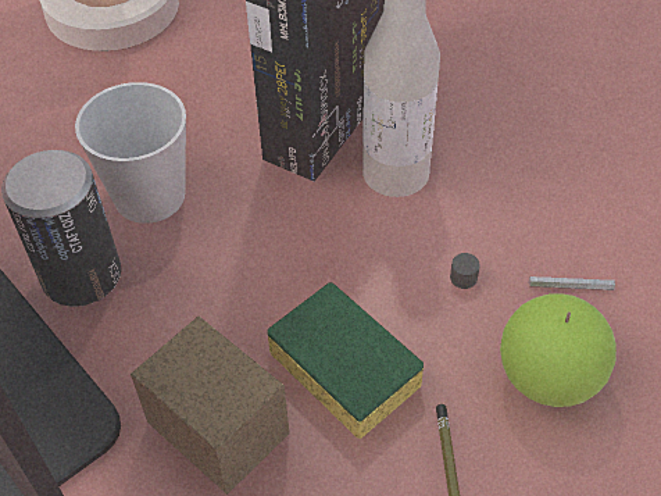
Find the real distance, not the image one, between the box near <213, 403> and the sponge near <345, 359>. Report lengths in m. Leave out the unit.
0.113

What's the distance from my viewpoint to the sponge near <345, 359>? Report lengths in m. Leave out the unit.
0.723

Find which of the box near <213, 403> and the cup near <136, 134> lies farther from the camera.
cup

